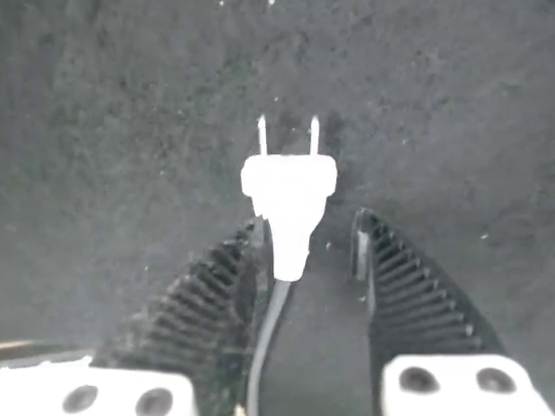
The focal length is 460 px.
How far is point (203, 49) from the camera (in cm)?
11.3
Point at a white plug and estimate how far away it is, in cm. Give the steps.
Location: (289, 186)
Edge pixels: (241, 178), (324, 207)
Size in pixels = sqrt((324 - 241)^2 + (207 - 178)^2) = 88 px
Physical size ≈ 2.3 cm
Distance from the camera = focal length * physical size / size in pixels = 460 * 2.3 / 88 = 12.0 cm
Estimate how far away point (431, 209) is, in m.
0.131
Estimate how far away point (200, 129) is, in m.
0.121
